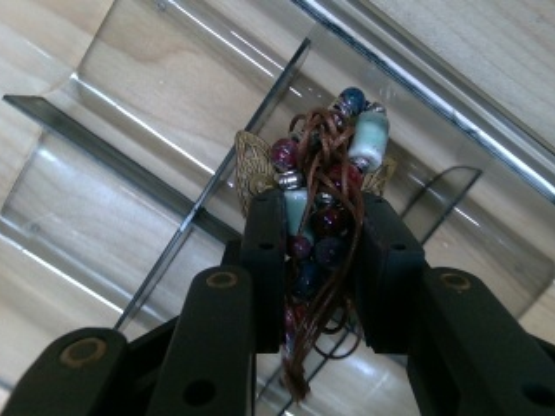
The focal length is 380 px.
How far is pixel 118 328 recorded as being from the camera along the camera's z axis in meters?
0.148

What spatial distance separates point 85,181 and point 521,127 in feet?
0.494

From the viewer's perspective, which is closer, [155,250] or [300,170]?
[300,170]

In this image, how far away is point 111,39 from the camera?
0.406 ft

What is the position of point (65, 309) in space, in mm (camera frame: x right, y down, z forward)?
(-82, 39, 147)

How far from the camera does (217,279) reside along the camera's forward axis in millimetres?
73

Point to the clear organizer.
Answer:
(134,104)

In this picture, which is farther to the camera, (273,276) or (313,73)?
(313,73)

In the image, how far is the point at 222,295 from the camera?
0.220 ft

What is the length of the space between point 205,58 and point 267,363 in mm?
112

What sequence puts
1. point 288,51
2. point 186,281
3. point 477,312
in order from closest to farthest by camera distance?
point 477,312 → point 288,51 → point 186,281

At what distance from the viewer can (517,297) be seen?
13.5 centimetres

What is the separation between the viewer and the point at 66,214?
0.137 meters

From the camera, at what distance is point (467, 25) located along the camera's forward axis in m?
0.117

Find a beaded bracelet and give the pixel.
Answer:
[326, 174]

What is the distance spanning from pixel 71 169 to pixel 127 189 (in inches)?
0.82

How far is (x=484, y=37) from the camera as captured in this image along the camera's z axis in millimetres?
118

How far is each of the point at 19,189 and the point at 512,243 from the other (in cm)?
17.6

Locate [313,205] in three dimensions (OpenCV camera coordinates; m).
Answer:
(0.009, -0.001, 0.092)
